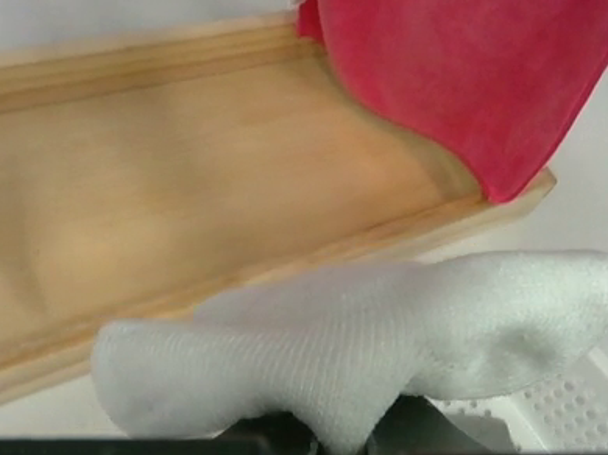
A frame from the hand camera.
> distance from camera to the spot at pixel <565, 172>, in inches? A rough figure will do.
23
> Tell me which of the spot at pixel <279, 444> and the spot at pixel <298, 159> sits nearer to the lens.
spot at pixel <279, 444>
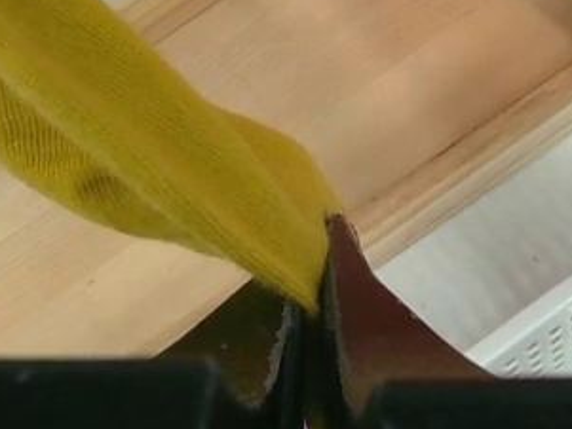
> distance from camera to the spot at pixel <464, 131>, in inches? A rough figure will do.
17
> Tell me which of the spot at pixel <183, 25> and the spot at pixel <316, 272> sits nearer to the lens.
spot at pixel <316, 272>
